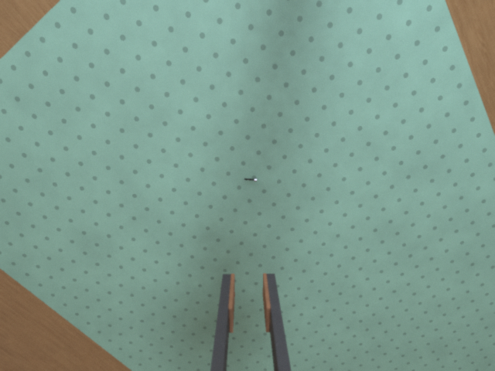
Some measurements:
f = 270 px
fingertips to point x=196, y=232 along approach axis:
21.3 cm
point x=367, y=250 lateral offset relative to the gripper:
18.5 cm to the right
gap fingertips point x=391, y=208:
30.2 cm
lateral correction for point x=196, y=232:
7.3 cm to the left
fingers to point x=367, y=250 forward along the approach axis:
21.9 cm
